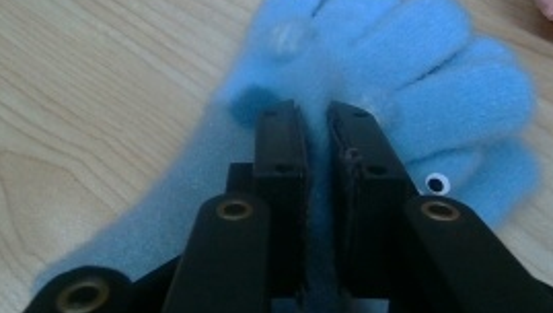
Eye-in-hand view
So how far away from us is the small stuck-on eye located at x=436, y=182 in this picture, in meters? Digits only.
0.096

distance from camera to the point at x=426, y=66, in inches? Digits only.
4.0

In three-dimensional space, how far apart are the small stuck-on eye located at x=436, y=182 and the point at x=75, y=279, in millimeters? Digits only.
71

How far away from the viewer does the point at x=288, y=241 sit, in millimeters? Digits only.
77

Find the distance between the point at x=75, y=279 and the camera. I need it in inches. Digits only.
2.4

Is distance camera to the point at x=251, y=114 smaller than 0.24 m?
yes

